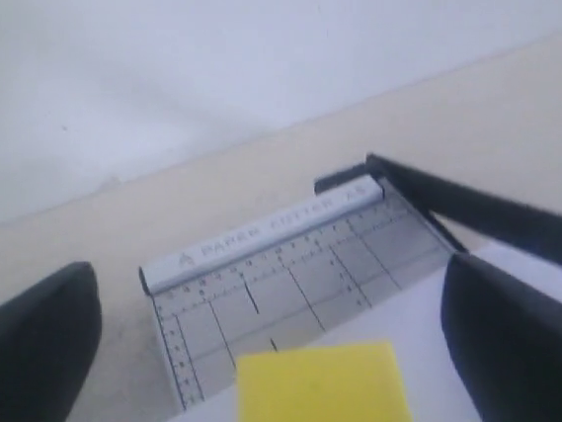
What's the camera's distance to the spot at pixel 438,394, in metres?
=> 0.234 metres
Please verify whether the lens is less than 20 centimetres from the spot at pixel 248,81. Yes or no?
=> no
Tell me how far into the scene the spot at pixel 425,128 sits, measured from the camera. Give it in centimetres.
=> 43.7 centimetres
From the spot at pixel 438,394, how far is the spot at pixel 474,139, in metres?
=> 0.257 metres
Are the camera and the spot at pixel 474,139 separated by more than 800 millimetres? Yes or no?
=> no
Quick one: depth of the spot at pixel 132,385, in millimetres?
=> 286 millimetres
